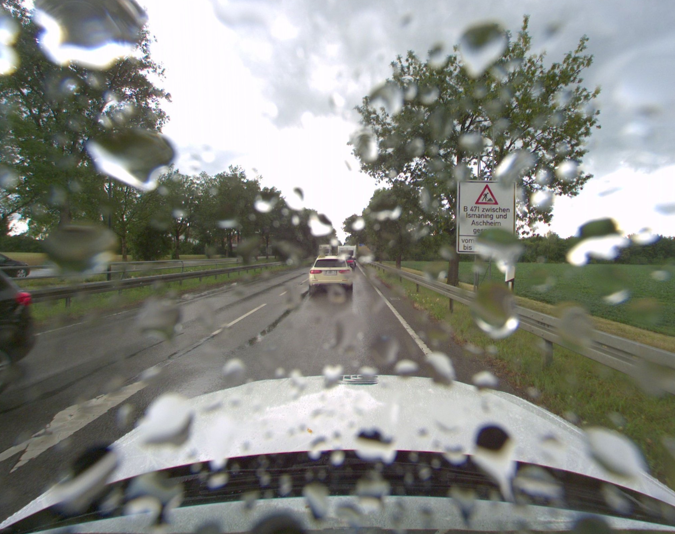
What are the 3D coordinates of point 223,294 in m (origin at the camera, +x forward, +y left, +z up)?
(12.86, 4.44, -1.03)

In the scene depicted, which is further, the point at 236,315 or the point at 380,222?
the point at 380,222

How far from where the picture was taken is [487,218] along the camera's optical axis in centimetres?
1095

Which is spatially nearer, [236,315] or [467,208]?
[236,315]

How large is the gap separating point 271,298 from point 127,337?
568 cm

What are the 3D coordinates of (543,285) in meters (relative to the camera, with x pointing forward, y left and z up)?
(27.74, -17.83, -1.57)

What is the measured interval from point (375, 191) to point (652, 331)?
102 ft

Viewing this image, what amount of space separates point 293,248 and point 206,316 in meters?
58.4

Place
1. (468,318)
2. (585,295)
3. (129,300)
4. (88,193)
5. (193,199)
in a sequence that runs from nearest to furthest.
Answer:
(468,318), (129,300), (585,295), (88,193), (193,199)

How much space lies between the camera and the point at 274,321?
761 centimetres

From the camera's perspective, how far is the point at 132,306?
33.7 ft

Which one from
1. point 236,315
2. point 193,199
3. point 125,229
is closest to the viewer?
point 236,315

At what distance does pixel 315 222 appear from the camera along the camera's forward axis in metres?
66.3

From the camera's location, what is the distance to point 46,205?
27.3m

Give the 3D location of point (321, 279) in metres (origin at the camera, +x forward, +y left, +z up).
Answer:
(12.76, 0.61, -0.47)

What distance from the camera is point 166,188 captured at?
119 ft

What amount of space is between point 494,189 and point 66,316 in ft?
37.8

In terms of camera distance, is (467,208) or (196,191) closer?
(467,208)

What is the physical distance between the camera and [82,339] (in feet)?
15.6

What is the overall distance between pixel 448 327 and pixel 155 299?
9.91 m

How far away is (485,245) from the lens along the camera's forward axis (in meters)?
11.0

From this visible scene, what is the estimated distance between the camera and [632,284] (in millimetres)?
27998

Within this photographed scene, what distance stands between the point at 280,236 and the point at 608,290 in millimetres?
49694
